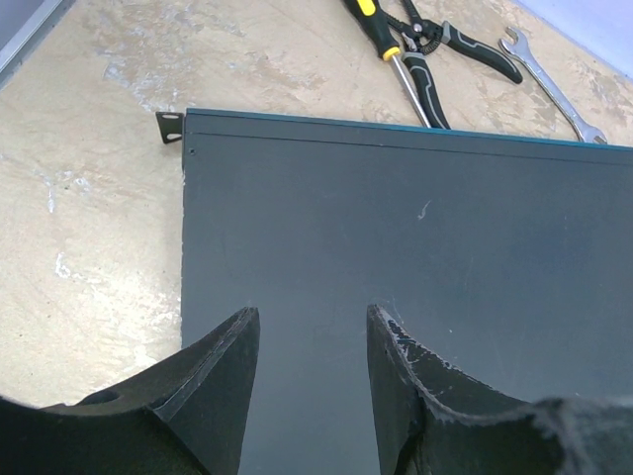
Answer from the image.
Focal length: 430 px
What is the depth value of the point at (x=397, y=286)? Use a full sentence.
=> The photo places the point at (x=397, y=286) at a depth of 32.4cm.
Estimate depth: the yellow-handled screwdriver at (x=386, y=35). Use a full sentence.
=> Looking through the camera, the yellow-handled screwdriver at (x=386, y=35) is about 40.2cm away.
Camera distance of the plain steel spanner at (x=547, y=83)? Use a full sentence.
=> Measured from the camera, the plain steel spanner at (x=547, y=83) is 45.7cm away.
Between the point at (x=518, y=316) and the point at (x=391, y=107), which is further from where the shot was taken? Use a full sentence.
=> As for the point at (x=391, y=107) and the point at (x=518, y=316), the farther away is the point at (x=391, y=107).
does the point at (x=613, y=218) sit closer to the lens than the point at (x=356, y=197) does
(yes/no)
=> no
Let me know the depth of the point at (x=56, y=127). Tell me briefly.
=> The point at (x=56, y=127) appears at a camera distance of 33.4cm.
What is the Euclidean distance between the yellow-handled screwdriver at (x=386, y=35) and the plain steel spanner at (x=547, y=83)? Use a full sentence.
=> The actual distance between the yellow-handled screwdriver at (x=386, y=35) and the plain steel spanner at (x=547, y=83) is close to 19.8cm.
Taking depth into account, what's the distance between the point at (x=613, y=218) and the point at (x=518, y=316)? Use a full sentence.
=> The vector from the point at (x=613, y=218) to the point at (x=518, y=316) has a length of 14.9cm.
